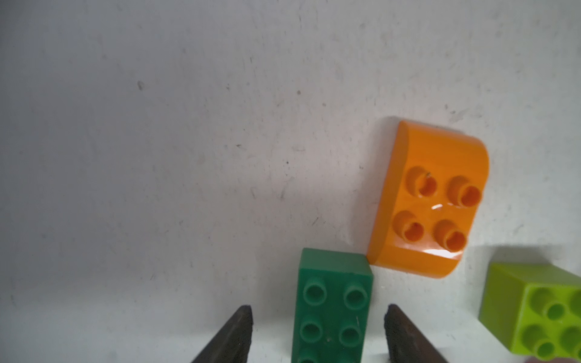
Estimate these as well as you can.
Input: Which way does the dark green brick at 336,276 slide in the picture if it's pulled toward the lime brick at 531,299, right or left?
A) right
B) left
Output: A
Input: Which way, left or right, should the robot turn its wrist to bring the lime brick at 531,299 to the middle of the picture?
A) right
B) left
Output: A
